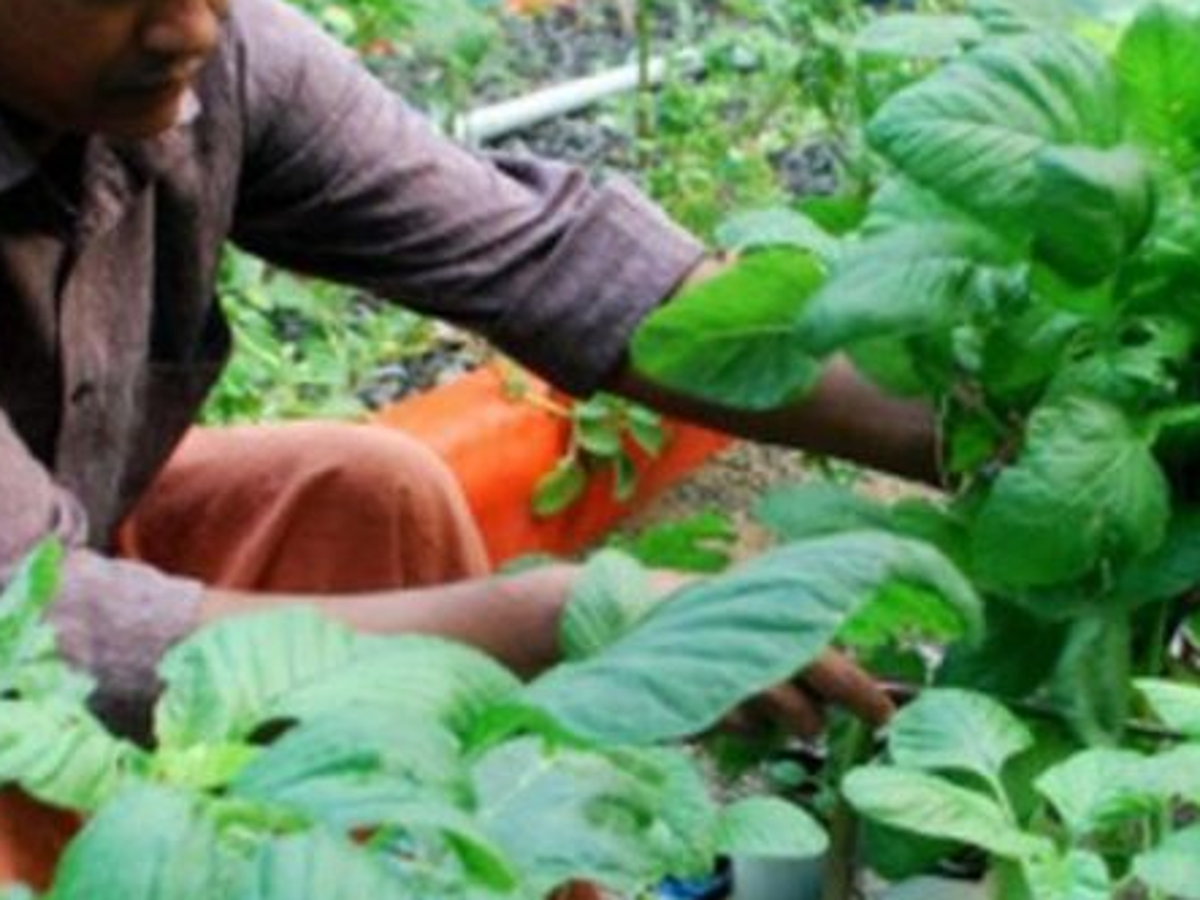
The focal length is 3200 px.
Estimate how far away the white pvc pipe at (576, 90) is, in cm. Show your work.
Edge pixels: (453, 135), (702, 57)
Physical span ~ 39.2 cm
Span in the image = sqrt((702 - 453)**2 + (135 - 57)**2) = 261 px
Distance from the camera = focal length * physical span / span in the image = 3200 * 39.2 / 261 = 480.6 cm
